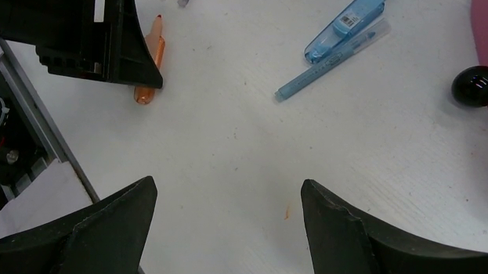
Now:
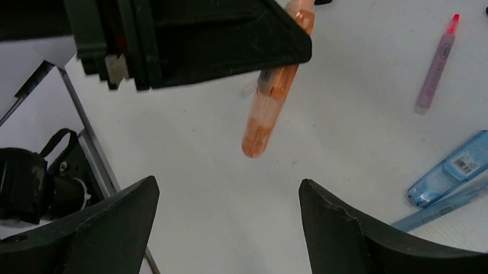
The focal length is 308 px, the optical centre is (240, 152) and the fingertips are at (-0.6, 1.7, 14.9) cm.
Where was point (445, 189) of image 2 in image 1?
[334, 42]
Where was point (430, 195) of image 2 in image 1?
[322, 50]
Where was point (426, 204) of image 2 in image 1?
[319, 59]
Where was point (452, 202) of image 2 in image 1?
[339, 52]
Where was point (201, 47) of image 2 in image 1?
out of view
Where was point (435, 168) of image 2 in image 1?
[326, 28]
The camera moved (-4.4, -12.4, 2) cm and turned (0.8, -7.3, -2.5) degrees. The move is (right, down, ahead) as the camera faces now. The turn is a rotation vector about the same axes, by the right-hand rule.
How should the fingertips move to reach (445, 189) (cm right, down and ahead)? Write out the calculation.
Match in image 1: (334, 42)
Lens distortion: small
Without the rotation = (334, 42) rotated by (-0.8, 7.3, 2.5) degrees = (383, 47)
Disparity in y = 47 − 189 = -142 px
Pixels from centre = 47 − 152 = -105 px
Depth = (focal length × move down − pixels from centre × move ahead) ÷ disparity = (308 × (-12.4) − (-105) × 2) ÷ (-142) = (-3819.2 − (-210)) ÷ (-142) = -3609.2 ÷ (-142) = 25.4 cm
Right of the camera ≈ 17.1 cm
Down from the camera ≈ 3.1 cm
Offset = (right, down, depth) − fingertips = (17.1, 3.1, 25.4) − (-0.6, 1.7, 14.9) = (17.7, 1.4, 10.5) cm
Between the fingers? no
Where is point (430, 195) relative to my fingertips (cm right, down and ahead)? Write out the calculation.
Match in image 1: (322, 50)
Lens distortion: small
Without the rotation = (322, 50) rotated by (-0.8, 7.3, 2.5) degrees = (370, 55)
Disparity in y = 55 − 195 = -140 px
Pixels from centre = 55 − 152 = -97 px
Depth = (focal length × move down − pixels from centre × move ahead) ÷ disparity = (308 × (-12.4) − (-97) × 2) ÷ (-140) = (-3819.2 − (-194)) ÷ (-140) = -3625.2 ÷ (-140) = 25.9 cm
Right of the camera ≈ 16.2 cm
Down from the camera ≈ 3.7 cm
Offset = (right, down, depth) − fingertips = (16.2, 3.7, 25.9) − (-0.6, 1.7, 14.9) = (16.8, 2.0, 11.0) cm
Between the fingers? no
